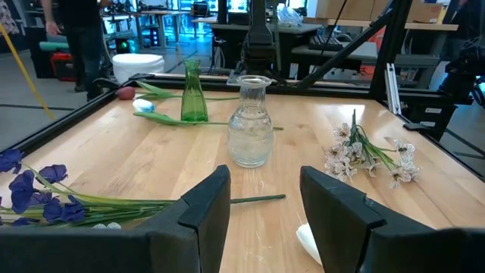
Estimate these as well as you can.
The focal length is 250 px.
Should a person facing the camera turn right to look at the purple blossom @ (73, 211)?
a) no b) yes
b) yes
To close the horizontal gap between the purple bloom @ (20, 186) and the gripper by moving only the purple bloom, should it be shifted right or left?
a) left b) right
b) right
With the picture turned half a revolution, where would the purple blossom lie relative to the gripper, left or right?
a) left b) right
b) right
